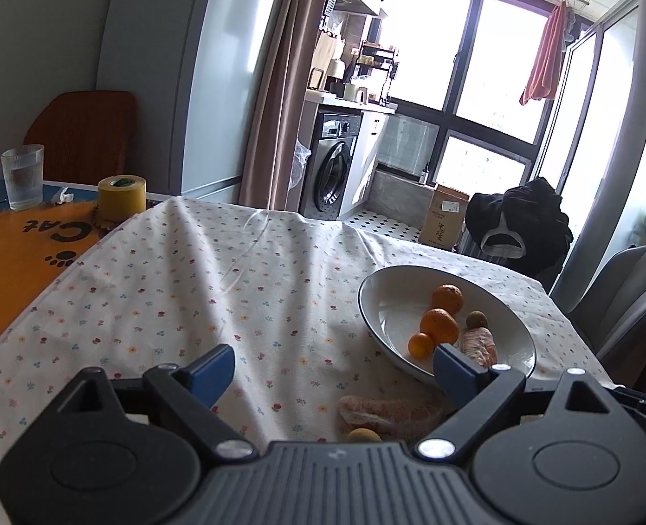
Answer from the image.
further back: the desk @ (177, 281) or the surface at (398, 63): the surface at (398, 63)
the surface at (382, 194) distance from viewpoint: 113.5 inches
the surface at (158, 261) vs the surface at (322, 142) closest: the surface at (158, 261)
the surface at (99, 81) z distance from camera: 36.4 inches
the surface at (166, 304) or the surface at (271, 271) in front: the surface at (166, 304)
